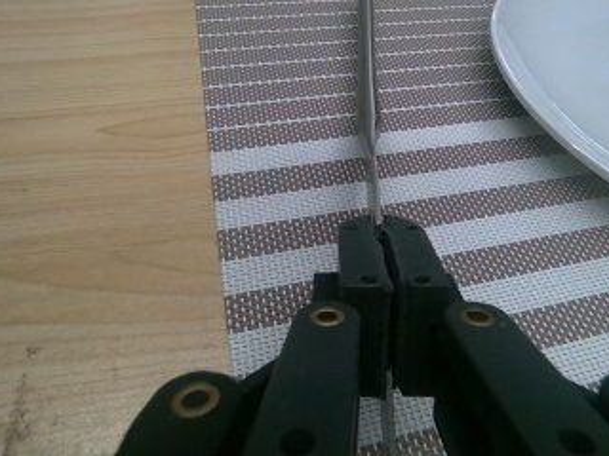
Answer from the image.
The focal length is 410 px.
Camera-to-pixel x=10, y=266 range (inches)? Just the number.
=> 4.8
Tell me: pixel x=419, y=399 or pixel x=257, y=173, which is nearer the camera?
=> pixel x=419, y=399
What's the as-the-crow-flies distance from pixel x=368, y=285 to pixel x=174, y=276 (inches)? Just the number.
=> 2.6
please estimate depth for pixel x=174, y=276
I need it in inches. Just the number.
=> 4.8
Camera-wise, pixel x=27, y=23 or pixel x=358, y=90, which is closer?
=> pixel x=358, y=90
